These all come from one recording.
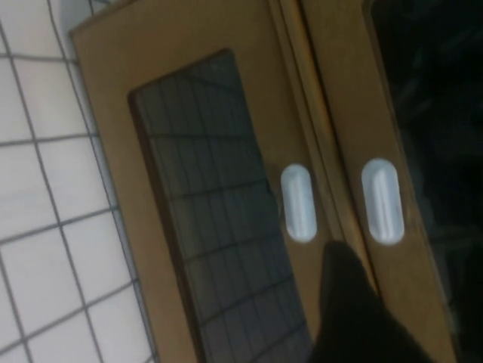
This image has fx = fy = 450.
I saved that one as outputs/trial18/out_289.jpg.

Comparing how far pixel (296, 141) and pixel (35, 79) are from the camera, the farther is pixel (35, 79).
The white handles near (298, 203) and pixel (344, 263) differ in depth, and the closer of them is pixel (344, 263).
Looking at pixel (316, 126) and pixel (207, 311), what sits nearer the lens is pixel (316, 126).
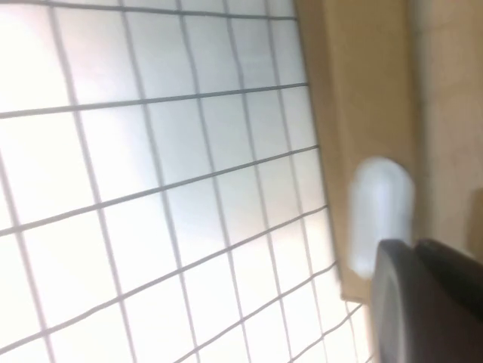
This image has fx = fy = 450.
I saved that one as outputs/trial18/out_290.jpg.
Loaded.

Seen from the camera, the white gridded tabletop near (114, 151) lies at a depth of twenty-four centimetres.
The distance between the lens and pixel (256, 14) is thirty-three centimetres.
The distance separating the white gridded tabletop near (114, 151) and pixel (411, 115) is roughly twenty centimetres.
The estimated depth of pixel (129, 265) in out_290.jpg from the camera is twenty-four centimetres.
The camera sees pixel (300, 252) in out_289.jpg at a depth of twenty-four centimetres.
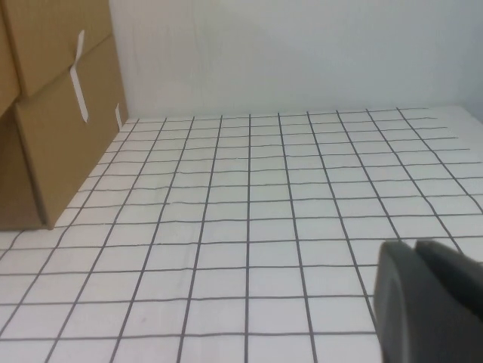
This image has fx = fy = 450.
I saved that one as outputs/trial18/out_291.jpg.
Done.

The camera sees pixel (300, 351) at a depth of thirty centimetres.
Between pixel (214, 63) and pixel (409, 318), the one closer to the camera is pixel (409, 318).
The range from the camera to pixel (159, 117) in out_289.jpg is twenty-eight centimetres.
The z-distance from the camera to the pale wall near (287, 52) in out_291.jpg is sixty-seven centimetres.
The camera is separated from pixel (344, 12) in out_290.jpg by thirty-three centimetres.
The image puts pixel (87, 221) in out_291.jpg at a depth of forty-six centimetres.
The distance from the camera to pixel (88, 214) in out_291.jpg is forty-eight centimetres.
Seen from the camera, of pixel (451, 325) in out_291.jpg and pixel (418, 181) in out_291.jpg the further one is pixel (418, 181) in out_291.jpg.
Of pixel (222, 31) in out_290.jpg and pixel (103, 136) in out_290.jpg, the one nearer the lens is pixel (103, 136) in out_290.jpg.
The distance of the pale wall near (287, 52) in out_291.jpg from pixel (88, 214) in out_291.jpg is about thirty-seven centimetres.
